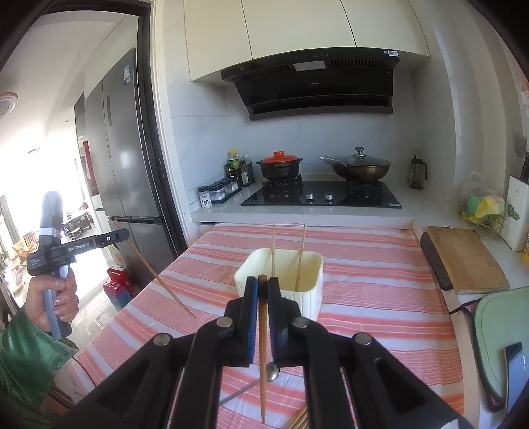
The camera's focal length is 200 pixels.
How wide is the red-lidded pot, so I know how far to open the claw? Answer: 205 mm
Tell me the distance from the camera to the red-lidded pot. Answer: 989 mm
